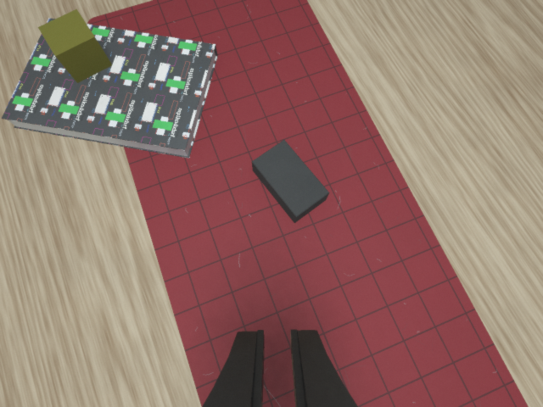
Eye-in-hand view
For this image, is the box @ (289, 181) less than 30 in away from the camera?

yes

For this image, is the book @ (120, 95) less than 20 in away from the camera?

yes

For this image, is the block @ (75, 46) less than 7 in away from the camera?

no

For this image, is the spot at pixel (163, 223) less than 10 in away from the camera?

no

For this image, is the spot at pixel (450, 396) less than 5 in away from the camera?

no

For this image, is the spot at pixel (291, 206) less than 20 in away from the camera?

yes

